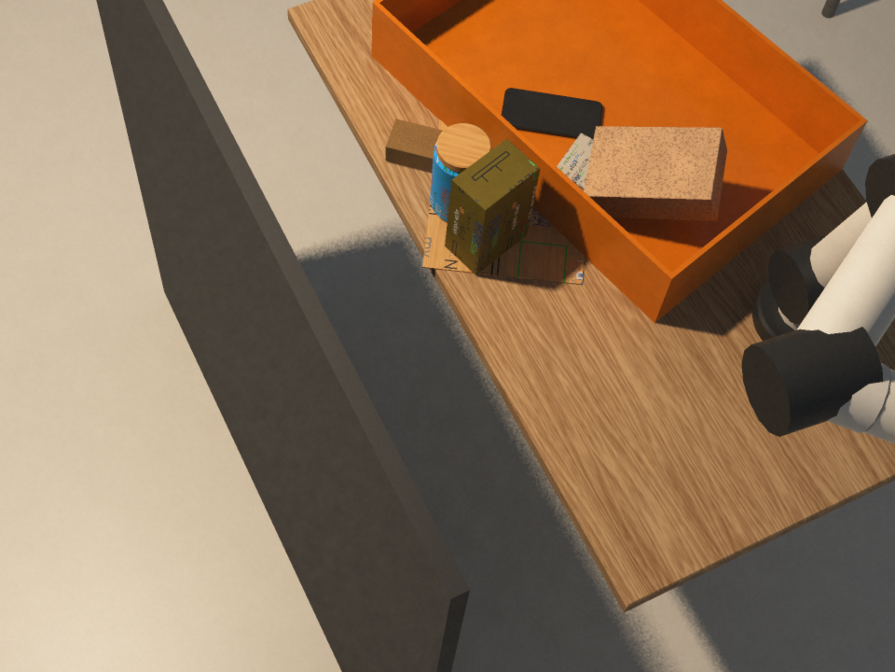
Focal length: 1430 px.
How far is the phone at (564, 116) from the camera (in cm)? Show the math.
Actual span ≈ 14.6 cm
Endpoints: (503, 107), (601, 122)
Span in pixels = √((601 − 503)² + (122 − 107)²) = 99 px
Depth = focal length × actual span / span in pixels = 1430 × 14.6 / 99 = 210.9 cm
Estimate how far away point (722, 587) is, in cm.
251.9
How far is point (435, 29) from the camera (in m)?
2.192
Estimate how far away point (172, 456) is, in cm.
257.5
